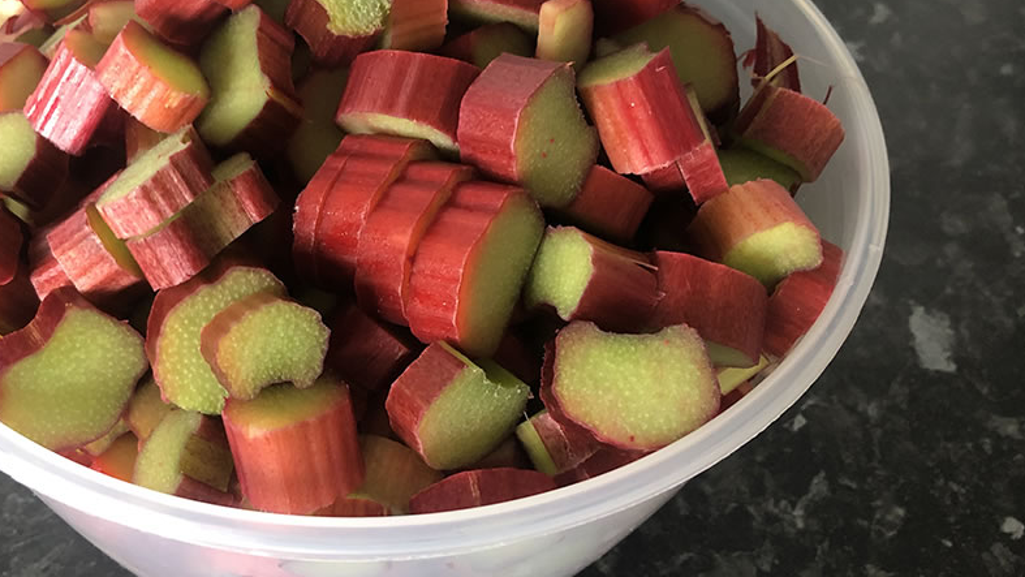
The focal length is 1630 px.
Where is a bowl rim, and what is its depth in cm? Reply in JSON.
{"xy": [407, 526], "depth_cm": 29.1}
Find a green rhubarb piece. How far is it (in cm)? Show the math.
Position in the image: (633, 383)
Edges: (546, 371), (719, 396)
Size in pixels = √((719 - 546)² + (396 - 371)²) = 175 px
True size ≈ 3.2 cm
Depth = focal length · true size / size in pixels = 1630 · 3.2 / 175 = 29.8 cm
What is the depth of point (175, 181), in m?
0.307
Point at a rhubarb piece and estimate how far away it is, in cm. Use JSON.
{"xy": [60, 373], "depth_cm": 31.0}
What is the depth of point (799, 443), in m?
0.388
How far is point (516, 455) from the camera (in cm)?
31.3
